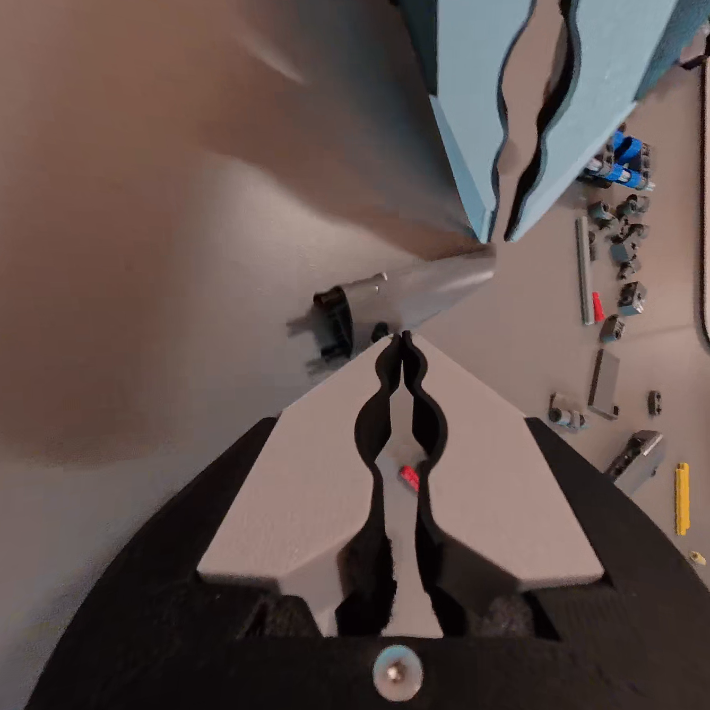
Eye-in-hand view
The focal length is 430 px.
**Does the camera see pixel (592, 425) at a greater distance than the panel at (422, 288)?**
yes

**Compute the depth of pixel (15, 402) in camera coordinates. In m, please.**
Estimated at 0.116 m.

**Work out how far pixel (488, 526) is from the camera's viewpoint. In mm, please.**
Roughly 68 mm from the viewpoint.

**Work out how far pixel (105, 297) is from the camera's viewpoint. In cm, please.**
It's 12.6 cm away.

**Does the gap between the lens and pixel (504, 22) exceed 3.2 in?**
yes

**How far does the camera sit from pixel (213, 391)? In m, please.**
0.135 m.

